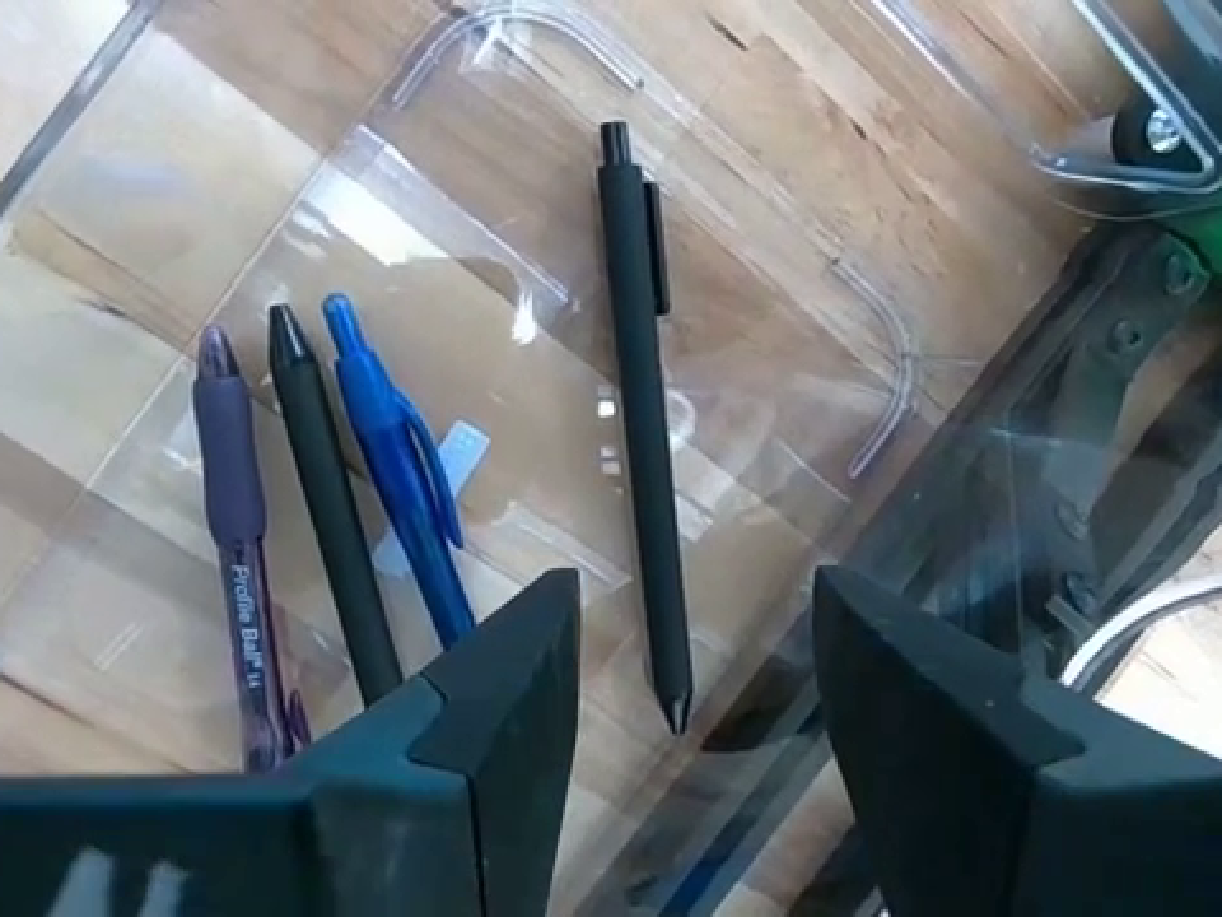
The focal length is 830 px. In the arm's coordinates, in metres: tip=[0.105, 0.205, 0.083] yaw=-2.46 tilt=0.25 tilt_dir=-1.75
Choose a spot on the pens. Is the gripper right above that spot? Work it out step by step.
Pens: at (337, 520)
Going straight down, the gripper lands at: (600, 461)
Error right in the picture ≈ -0.061 m
Error up in the picture ≈ -0.008 m
Picture right, in the arm's axes = (cos(yaw), sin(yaw)) = (cos(-2.46), sin(-2.46)) = (-0.777, -0.630)
Picture up, in the arm's axes = (-sin(yaw), cos(yaw)) = (0.630, -0.777)
Move = error right × picture right + error up × picture up = -0.061 × (-0.777, -0.630) + (-0.008) × (0.630, -0.777) = (0.042, 0.045) m
Goal = tip + move = (0.105, 0.205) + (0.042, 0.045) = (0.147, 0.250) m
Length of the move = √(0.042² + 0.045²) = 0.062 m
Lined up (within 0.02 m)? 0.062 ≥ 0.02, so no
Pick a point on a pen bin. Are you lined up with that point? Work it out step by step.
Pen bin: at (210, 255)
Going straight down, the gripper lands at: (600, 461)
Error right in the picture ≈ -0.085 m
Error up in the picture ≈ 0.048 m
Picture right, in the arm's axes = (cos(yaw), sin(yaw)) = (cos(-2.46), sin(-2.46)) = (-0.777, -0.630)
Picture up, in the arm's axes = (-sin(yaw), cos(yaw)) = (0.630, -0.777)
Move = error right × picture right + error up × picture up = -0.085 × (-0.777, -0.630) + 0.048 × (0.630, -0.777) = (0.096, 0.016) m
Goal = tip + move = (0.105, 0.205) + (0.096, 0.016) = (0.201, 0.221) m
Length of the move = √(0.096² + 0.016²) = 0.097 m
Lined up (within 0.02 m)? 0.097 ≥ 0.02, so no
